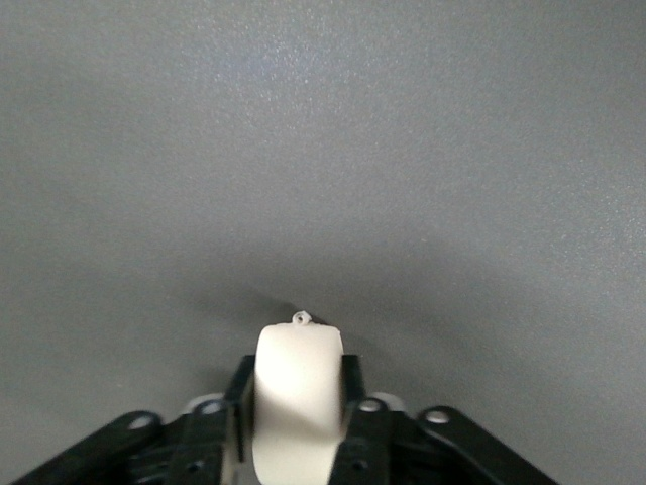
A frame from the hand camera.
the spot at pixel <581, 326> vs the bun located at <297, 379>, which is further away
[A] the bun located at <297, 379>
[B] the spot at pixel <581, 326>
B
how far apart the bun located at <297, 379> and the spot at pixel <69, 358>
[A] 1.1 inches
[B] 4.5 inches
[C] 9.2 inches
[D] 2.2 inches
B
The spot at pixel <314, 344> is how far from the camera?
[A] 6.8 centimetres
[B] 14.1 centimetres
B
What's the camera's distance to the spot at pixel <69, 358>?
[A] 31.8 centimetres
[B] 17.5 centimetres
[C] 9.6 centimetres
B
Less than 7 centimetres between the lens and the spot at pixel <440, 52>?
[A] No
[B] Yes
A
